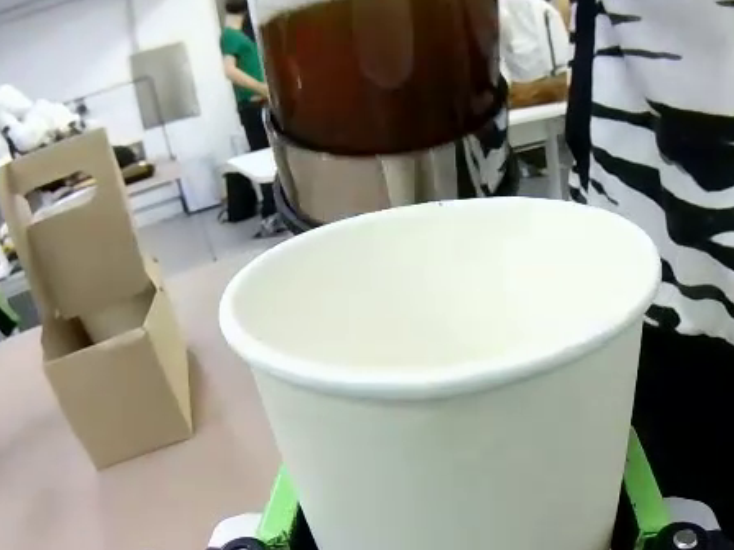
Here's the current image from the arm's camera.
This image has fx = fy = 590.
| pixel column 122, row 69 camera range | 18.5 ft |
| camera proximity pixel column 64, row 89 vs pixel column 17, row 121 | pixel column 17, row 121 |
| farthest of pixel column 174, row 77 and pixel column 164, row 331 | pixel column 174, row 77 |
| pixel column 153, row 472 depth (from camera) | 1.2 ft |
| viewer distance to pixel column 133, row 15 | 18.2 ft |
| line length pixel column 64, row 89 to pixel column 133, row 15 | 3.4 ft |
